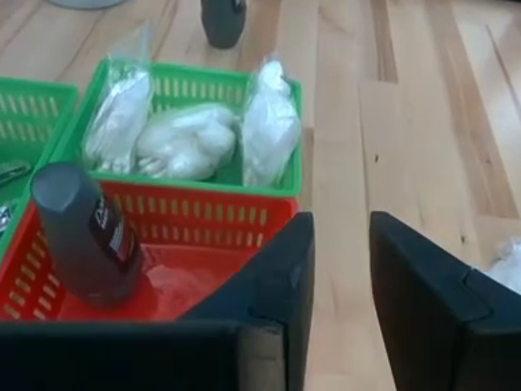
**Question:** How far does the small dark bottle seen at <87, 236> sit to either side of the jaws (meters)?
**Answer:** It's 0.115 meters to the left.

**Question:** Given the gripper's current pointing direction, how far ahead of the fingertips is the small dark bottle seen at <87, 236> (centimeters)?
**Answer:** Close to 8.4 centimeters.

